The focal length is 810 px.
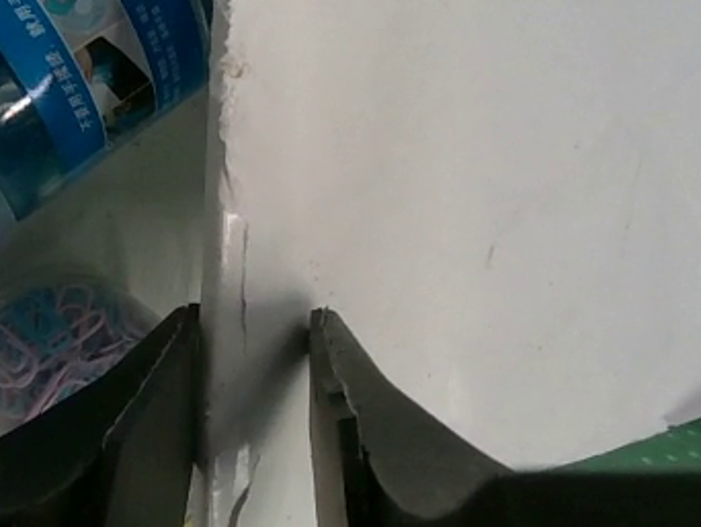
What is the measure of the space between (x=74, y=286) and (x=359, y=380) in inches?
4.60

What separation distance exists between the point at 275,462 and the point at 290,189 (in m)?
0.047

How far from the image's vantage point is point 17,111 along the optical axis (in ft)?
0.424

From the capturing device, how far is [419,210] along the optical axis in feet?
0.516

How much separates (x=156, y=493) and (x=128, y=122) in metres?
0.076

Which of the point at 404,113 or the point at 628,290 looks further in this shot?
the point at 628,290

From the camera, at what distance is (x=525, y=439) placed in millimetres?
194

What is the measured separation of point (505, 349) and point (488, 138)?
0.157 feet

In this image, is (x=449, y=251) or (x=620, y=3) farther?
(x=620, y=3)

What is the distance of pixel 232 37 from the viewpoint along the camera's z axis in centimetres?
11.9

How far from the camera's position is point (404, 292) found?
158 mm

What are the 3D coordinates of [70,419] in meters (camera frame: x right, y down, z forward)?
(-0.032, 0.018, 0.091)

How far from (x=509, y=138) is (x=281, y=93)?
2.47 inches

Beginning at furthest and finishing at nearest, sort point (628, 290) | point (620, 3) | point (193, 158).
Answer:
1. point (193, 158)
2. point (628, 290)
3. point (620, 3)

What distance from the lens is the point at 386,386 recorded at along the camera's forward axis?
0.106 meters

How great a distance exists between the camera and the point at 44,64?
12.9cm

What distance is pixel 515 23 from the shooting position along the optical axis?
6.61 inches

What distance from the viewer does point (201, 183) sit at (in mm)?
235

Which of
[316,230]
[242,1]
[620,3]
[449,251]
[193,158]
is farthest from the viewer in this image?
[193,158]

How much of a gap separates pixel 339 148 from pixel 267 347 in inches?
1.43

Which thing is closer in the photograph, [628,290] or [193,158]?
[628,290]

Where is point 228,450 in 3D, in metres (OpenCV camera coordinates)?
(-0.020, 0.031, 0.132)

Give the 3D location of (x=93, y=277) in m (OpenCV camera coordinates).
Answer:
(-0.069, 0.004, 0.212)
